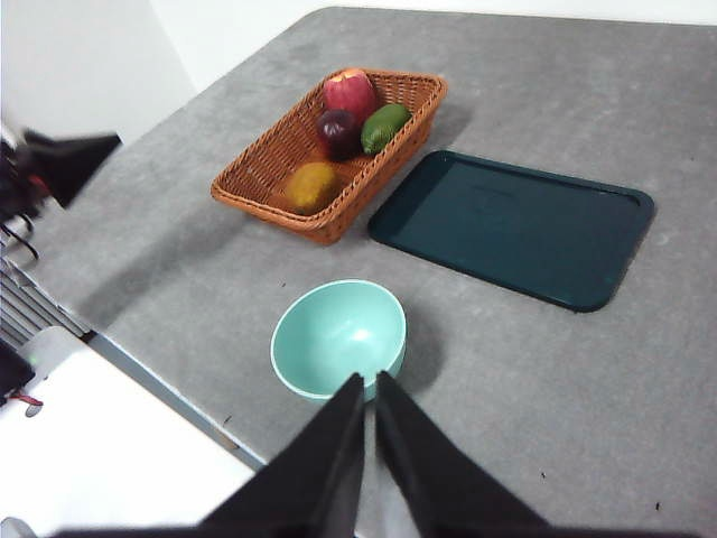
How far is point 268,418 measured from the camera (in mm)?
455

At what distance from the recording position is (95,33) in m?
1.335

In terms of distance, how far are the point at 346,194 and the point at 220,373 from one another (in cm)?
22.7

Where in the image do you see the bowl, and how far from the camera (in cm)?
[335,331], 47.3 cm

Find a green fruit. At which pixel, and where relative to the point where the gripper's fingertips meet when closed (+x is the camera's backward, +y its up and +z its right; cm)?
[385, 127], offset (-49.2, 20.0, 2.1)

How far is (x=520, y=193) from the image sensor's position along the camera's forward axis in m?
0.561

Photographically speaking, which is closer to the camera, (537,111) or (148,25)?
(537,111)

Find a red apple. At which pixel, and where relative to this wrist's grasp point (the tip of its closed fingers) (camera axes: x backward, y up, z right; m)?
(351, 89), offset (-0.540, 0.264, -0.022)

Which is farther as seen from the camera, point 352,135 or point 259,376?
point 352,135

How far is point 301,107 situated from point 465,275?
0.344 meters

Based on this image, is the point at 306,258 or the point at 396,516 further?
the point at 306,258

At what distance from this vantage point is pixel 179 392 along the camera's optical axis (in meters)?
0.497

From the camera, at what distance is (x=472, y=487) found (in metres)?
0.075

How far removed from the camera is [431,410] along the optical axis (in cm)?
42.3

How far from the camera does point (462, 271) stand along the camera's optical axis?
1.676 feet

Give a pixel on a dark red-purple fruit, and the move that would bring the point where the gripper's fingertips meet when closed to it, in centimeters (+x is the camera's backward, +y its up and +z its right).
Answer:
[335,131], offset (-50.9, 20.0, -4.1)

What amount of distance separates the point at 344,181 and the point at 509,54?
0.348 meters

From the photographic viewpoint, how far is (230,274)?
0.594 m

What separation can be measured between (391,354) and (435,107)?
1.075ft

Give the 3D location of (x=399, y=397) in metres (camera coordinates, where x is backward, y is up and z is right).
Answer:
(-0.107, -0.027, 0.007)

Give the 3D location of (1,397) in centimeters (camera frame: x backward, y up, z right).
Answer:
(-54.0, -13.9, -39.1)

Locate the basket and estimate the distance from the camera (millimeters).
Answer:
(252, 179), 651 millimeters

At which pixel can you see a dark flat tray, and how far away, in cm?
(517, 224), 53.1 cm
